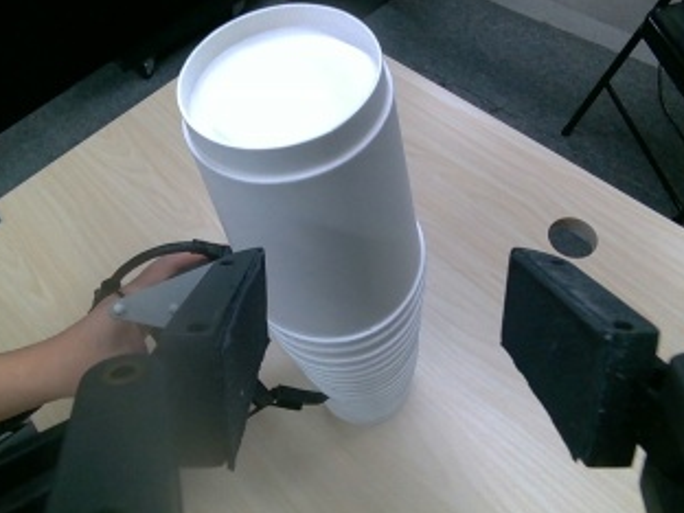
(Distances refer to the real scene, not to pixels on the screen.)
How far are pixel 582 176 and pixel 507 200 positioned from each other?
9.3 centimetres

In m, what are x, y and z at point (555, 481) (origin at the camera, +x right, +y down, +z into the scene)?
(0.180, 0.189, 0.399)

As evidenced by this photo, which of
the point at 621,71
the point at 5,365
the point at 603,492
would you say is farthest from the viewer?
the point at 621,71

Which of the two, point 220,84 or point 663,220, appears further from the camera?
point 663,220

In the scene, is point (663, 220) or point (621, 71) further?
point (621, 71)

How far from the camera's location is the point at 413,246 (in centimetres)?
20.7

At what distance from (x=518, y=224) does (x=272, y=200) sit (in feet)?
1.409

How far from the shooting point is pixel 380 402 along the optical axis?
0.355 metres

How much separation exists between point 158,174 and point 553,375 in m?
0.596

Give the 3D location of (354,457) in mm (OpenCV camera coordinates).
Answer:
(11, 178, 422)

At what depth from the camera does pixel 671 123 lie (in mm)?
1380

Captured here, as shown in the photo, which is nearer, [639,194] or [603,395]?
[603,395]

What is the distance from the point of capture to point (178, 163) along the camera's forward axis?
0.607 m

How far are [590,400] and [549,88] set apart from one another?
164.2 cm

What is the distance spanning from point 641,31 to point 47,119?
5.767 feet

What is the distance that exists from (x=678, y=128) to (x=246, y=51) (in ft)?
5.261

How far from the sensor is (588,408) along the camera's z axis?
0.241 feet

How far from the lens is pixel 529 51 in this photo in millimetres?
1577

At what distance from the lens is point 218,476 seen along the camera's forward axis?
0.425 metres

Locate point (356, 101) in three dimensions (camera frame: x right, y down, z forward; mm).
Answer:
(4, -44, 137)

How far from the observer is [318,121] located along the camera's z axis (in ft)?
0.452

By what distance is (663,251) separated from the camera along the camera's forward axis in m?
0.487

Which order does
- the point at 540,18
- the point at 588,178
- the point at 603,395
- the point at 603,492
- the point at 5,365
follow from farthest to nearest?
the point at 540,18 > the point at 588,178 > the point at 603,492 > the point at 5,365 > the point at 603,395
